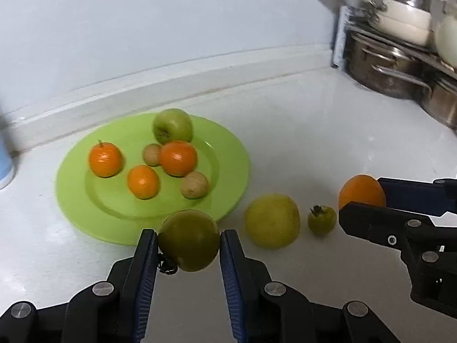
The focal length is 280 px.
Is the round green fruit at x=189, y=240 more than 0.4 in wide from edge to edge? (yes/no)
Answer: yes
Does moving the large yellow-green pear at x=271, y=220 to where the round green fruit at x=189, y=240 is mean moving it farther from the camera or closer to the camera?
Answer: closer
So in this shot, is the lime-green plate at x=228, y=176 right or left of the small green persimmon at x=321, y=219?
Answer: left
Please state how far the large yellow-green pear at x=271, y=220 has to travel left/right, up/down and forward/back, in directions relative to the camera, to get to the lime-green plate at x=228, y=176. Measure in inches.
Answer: 1.0 in left, then 1.3 in up, then 3.1 in forward
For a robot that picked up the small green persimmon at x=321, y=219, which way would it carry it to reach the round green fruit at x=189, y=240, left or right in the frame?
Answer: left
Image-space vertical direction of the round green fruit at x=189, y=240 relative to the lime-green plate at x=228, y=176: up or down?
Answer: down
